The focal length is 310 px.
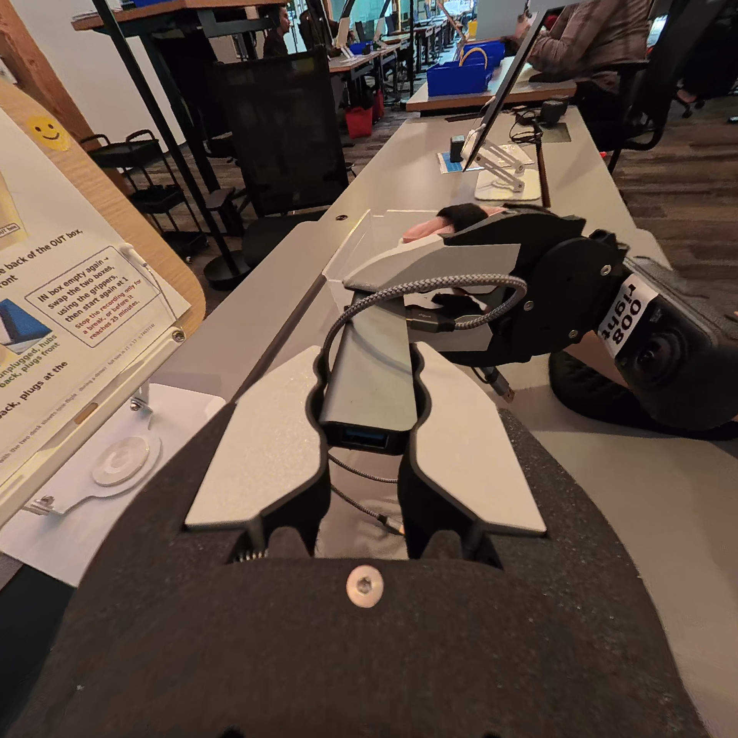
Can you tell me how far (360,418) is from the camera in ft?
0.28

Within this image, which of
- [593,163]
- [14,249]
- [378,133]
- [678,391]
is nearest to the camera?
[678,391]

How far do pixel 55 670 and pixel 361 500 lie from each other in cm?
29.2

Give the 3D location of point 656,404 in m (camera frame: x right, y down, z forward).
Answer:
(0.121, 0.015, 0.131)

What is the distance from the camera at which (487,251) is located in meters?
0.16

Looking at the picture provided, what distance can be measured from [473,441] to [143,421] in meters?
0.46

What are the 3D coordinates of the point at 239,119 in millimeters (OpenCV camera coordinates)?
(-545, -1048, 1301)

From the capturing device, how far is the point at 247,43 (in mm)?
2356

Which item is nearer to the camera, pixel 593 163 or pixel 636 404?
pixel 636 404

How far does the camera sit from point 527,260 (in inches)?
6.47

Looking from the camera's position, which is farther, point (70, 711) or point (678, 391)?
point (678, 391)

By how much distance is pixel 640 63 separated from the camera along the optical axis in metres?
1.33

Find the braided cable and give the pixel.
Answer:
[431, 285]

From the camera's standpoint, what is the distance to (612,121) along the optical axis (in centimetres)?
152.6

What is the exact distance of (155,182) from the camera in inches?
151.27

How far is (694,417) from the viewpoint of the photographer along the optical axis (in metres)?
0.12

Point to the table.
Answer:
(599, 499)

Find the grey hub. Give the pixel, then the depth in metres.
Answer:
[369,369], 0.106 metres

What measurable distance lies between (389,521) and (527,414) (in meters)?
0.20

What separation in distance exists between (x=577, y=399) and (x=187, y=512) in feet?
1.31
